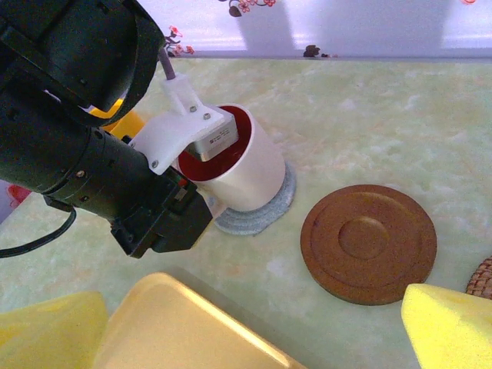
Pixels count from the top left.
To drag the brown coaster near (370,241) away from the centre of the photo, which way should it be pulled, left or right? right
Is less or more of the brown coaster near (370,241) found on the photo's left half than on its right half? less
